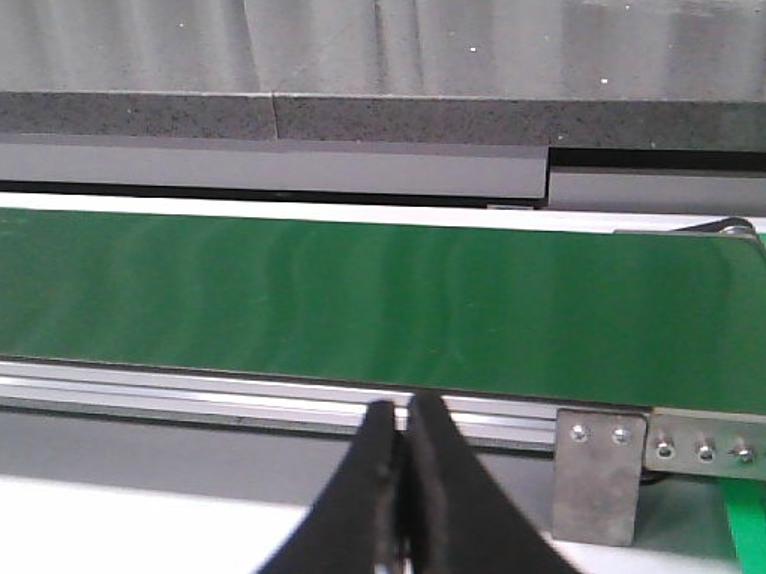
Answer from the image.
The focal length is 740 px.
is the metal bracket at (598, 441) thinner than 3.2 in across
yes
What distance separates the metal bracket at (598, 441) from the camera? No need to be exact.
29 cm
